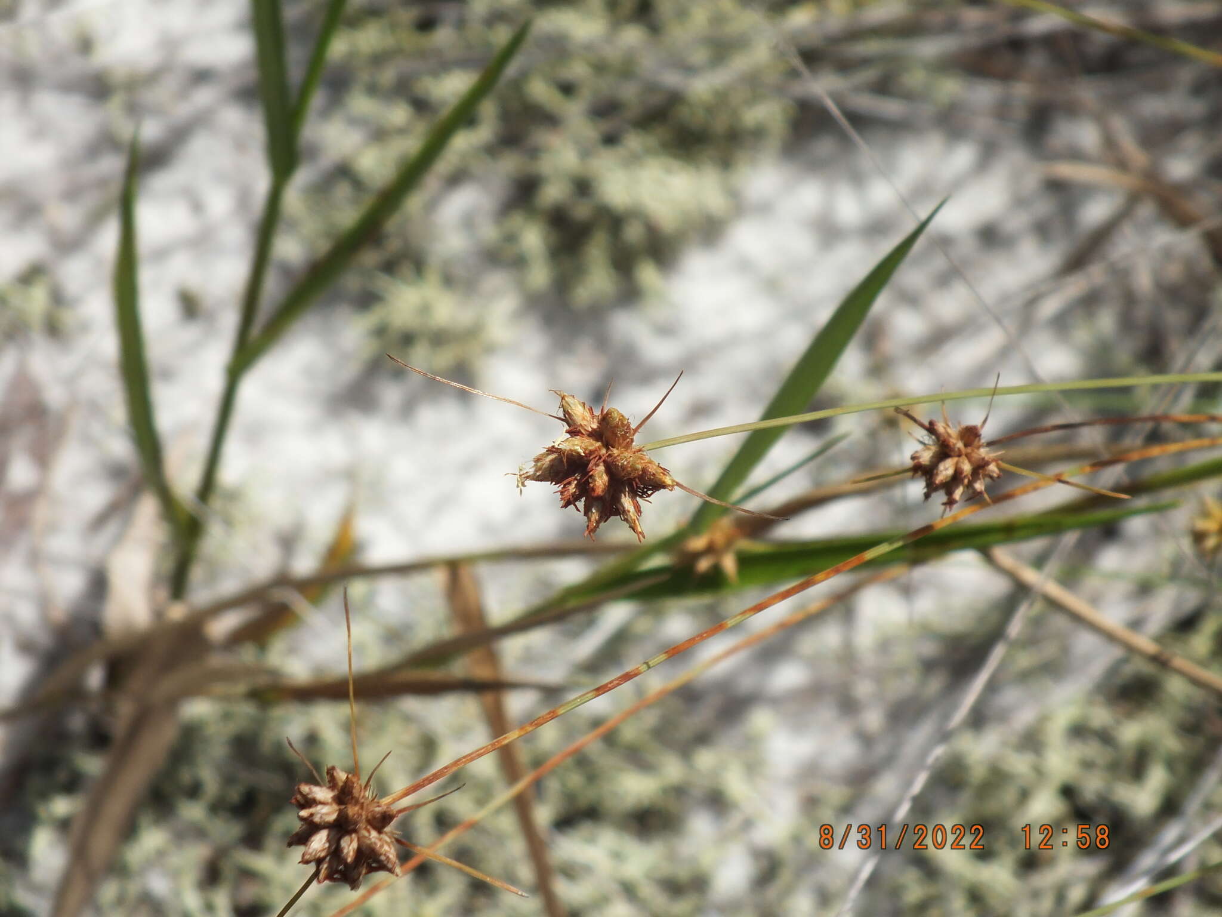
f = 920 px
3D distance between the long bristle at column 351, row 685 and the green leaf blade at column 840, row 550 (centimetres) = 5.0
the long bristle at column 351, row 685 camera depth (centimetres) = 8.2
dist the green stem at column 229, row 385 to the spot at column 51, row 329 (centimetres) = 6.4
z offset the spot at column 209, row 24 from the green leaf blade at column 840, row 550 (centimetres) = 7.6
